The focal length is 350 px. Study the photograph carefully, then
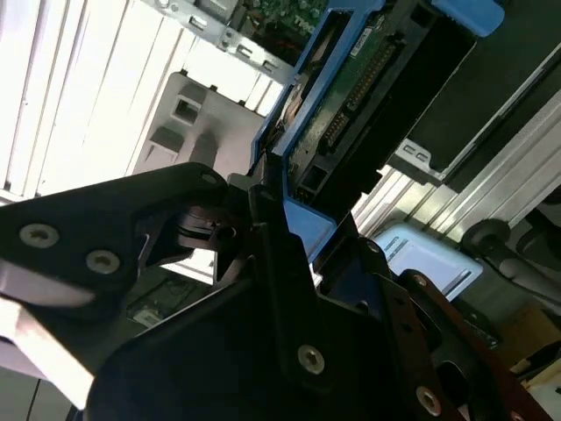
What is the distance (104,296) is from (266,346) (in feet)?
0.110

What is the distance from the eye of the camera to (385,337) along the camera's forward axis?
86mm

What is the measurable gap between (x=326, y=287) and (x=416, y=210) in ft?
1.570

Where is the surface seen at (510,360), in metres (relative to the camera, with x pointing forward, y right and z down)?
(1.920, 1.294, 0.856)

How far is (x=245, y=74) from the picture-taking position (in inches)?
17.02

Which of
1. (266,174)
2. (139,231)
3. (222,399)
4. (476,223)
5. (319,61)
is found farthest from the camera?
(476,223)

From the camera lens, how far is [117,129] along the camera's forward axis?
1.507 feet

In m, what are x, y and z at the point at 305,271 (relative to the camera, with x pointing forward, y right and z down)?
(0.089, 0.007, 0.016)

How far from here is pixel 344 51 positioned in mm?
137

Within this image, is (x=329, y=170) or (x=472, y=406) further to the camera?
(x=329, y=170)

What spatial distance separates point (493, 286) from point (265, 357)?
6.973ft

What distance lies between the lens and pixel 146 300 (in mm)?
1729

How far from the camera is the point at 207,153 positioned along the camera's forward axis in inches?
17.01

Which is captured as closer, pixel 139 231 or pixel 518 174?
pixel 139 231

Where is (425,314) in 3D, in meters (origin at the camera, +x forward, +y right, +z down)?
(0.113, 0.048, 0.035)

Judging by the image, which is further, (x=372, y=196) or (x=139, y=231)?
(x=372, y=196)

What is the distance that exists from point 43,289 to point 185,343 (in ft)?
0.092

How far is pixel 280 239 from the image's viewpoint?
3.78 inches

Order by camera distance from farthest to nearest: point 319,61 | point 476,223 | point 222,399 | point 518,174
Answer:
point 476,223, point 518,174, point 319,61, point 222,399

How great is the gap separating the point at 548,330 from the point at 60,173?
2320 millimetres

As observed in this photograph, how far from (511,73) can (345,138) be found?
0.275 m

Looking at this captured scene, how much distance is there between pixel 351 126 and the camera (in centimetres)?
12.5

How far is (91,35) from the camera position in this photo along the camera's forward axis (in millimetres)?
397
